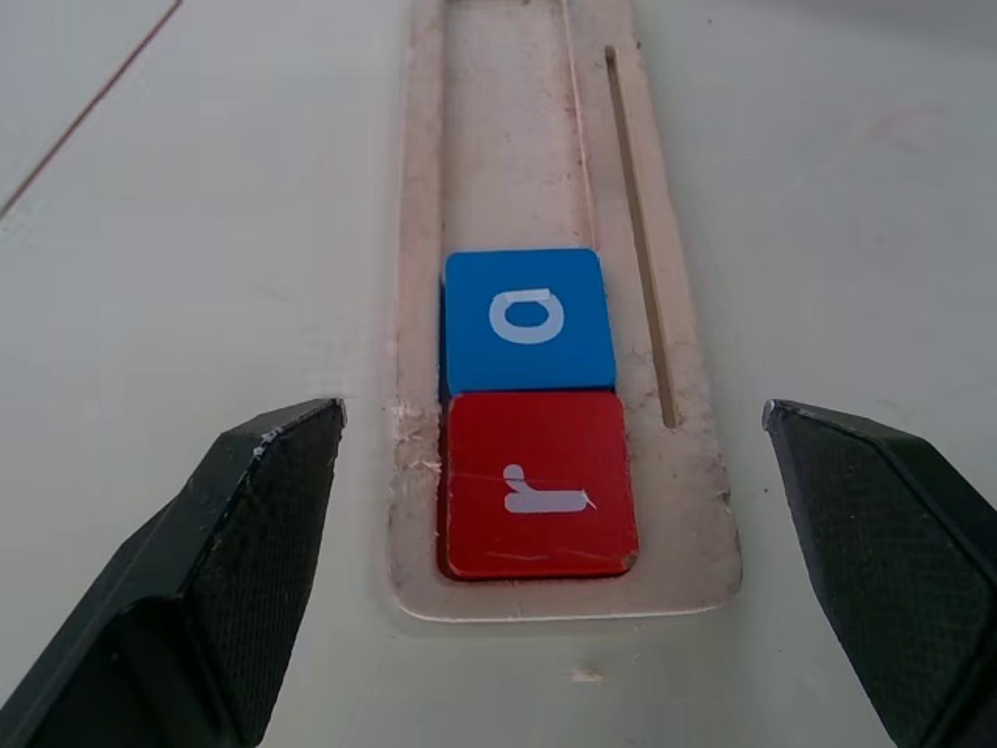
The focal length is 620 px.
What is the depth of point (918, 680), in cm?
6.6
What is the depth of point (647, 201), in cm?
13.6
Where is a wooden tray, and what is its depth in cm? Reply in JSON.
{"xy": [535, 147], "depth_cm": 14.3}
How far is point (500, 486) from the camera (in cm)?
10.2
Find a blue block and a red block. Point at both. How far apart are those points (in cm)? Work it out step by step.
Blue block: at (527, 315), depth ≈ 11.5 cm
Red block: at (538, 474), depth ≈ 10.2 cm
Gap across the image ≈ 2.8 cm
Depth gap = 11.5 − 10.2 = 1.3 cm
Distance = √(gap across the image² + depth gap²) = √(2.8² + 1.3²) = 3.1 cm
